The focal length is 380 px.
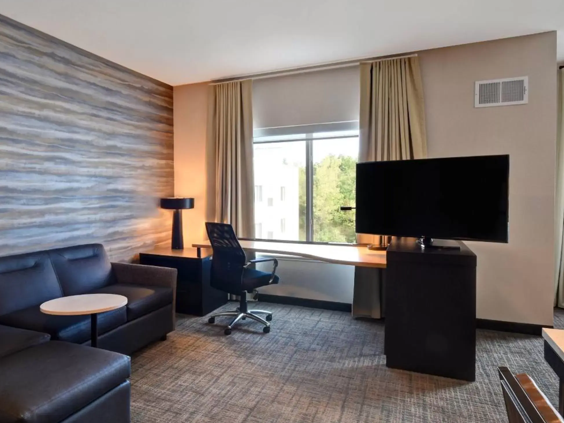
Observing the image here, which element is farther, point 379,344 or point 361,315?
point 361,315

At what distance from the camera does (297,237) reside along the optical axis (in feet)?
15.5

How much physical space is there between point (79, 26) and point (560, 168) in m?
5.01

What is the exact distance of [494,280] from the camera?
398 cm

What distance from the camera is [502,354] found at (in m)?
3.38

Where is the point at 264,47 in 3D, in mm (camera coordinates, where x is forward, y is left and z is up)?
(3735, 188, 1586)

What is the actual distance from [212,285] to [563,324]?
139 inches

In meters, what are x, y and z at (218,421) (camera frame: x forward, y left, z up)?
(2.20, 0.38, -1.24)

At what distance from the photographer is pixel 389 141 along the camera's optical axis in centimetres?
411

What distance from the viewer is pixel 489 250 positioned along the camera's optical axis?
398cm

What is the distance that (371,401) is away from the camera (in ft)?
8.32

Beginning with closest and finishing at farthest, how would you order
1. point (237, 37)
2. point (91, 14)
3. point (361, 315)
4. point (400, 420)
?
point (400, 420) → point (91, 14) → point (237, 37) → point (361, 315)

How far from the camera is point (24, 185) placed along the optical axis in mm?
2927

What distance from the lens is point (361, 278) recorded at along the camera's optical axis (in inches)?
166

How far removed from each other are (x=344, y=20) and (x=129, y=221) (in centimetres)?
293

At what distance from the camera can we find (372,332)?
12.5 feet

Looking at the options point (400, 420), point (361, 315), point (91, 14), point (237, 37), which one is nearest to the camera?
point (400, 420)

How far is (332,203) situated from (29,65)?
3.33m

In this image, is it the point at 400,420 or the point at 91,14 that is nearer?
the point at 400,420

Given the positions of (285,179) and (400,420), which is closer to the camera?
(400,420)

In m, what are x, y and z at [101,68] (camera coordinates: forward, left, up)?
(3.74, 1.86, 1.47)

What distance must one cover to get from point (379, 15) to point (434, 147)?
1.47 metres

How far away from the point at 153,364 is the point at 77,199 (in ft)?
5.66
